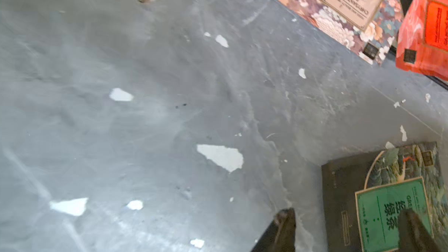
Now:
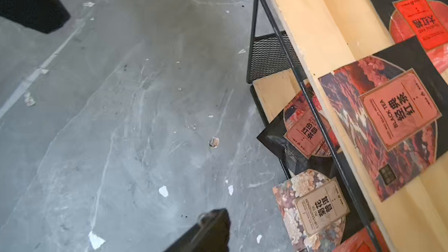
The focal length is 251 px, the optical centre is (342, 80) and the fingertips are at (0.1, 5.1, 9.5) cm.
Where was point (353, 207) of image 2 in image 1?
out of view
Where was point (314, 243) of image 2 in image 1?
[374, 32]
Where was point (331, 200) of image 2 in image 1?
out of view
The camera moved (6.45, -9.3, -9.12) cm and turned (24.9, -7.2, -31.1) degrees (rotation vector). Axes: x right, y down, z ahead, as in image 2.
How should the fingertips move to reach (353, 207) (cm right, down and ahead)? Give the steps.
Match in image 1: out of view, so can't triangulate
Depth by eye ≈ 28.2 cm
Right of the camera ≈ 1.3 cm
Down from the camera ≈ 13.3 cm
From the fingertips = (right, down, depth) − fingertips = (1.3, 13.3, 28.2) − (0.1, 5.1, 9.5) = (1.2, 8.2, 18.7) cm
Between the fingers? no
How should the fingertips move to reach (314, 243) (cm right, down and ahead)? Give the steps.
Match in image 1: (374, 32)
Lens distortion: small
Corrected for the turn = (374, 32) rotated by (-24.9, 7.2, 31.1) degrees = (398, 172)
Shift in x = 398 − 314 = 84 px
Pixels from centre = 398 − 342 = 56 px
Depth = (focal length × move right − pixels from centre × move ahead) ÷ shift = (251 × 6.45 − 56 × (-9.12)) ÷ 84 = (1618.95 − (-510.72)) ÷ 84 = 2129.67 ÷ 84 = 25.4 cm
Right of the camera ≈ -2.8 cm
Down from the camera ≈ 15.4 cm
From the fingertips = (right, down, depth) − fingertips = (-2.8, 15.4, 25.4) − (0.1, 5.1, 9.5) = (-2.9, 10.3, 15.9) cm
Between the fingers? no
